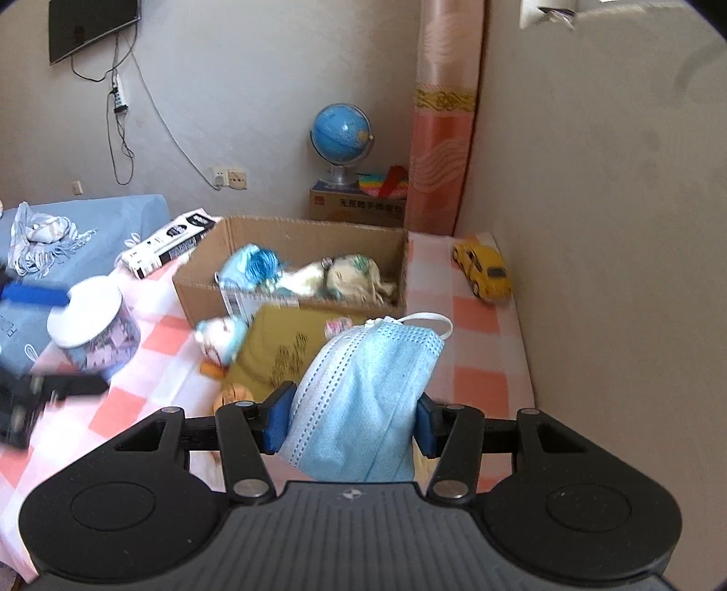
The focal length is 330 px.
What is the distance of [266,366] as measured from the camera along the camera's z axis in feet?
0.790

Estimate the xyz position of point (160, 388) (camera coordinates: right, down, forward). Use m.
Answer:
(-0.189, 0.076, 0.289)

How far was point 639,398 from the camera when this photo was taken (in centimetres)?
14.6

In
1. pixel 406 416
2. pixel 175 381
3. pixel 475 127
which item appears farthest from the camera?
pixel 475 127

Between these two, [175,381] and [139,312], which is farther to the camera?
[139,312]

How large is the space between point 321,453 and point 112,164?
1.918 metres

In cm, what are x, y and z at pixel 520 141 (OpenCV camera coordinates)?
(24.3, -24.8, 40.8)

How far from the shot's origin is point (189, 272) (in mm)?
325

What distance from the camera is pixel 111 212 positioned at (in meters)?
0.768

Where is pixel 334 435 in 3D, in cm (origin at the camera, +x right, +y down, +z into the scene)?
(-0.7, 4.3, 11.3)

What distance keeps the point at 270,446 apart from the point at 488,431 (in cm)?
6.3

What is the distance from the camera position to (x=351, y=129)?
3.183ft

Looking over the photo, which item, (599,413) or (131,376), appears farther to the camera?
(131,376)

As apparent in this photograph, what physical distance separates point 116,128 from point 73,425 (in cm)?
164.2

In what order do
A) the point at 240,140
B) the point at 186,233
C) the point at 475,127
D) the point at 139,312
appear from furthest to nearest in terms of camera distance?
the point at 240,140
the point at 475,127
the point at 186,233
the point at 139,312

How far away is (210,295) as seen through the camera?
0.304m

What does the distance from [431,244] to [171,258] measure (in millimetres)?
391

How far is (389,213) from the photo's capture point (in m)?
1.077

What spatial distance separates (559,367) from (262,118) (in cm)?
131.2

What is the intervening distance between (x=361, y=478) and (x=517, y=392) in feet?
0.806

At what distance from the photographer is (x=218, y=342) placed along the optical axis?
284 millimetres

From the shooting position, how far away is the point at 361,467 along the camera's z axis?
4.36 inches

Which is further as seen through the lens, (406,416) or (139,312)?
(139,312)
